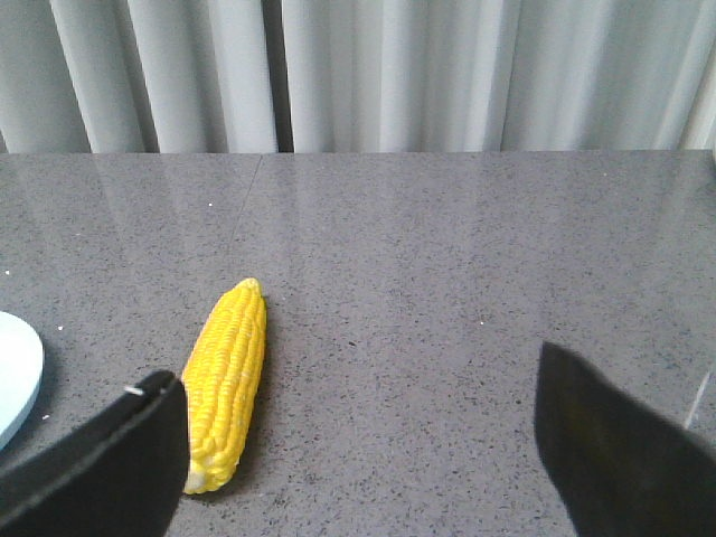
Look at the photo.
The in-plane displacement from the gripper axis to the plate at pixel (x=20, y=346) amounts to 0.248 m to the left and 0.133 m down.
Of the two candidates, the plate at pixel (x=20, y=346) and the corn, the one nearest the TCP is the corn.
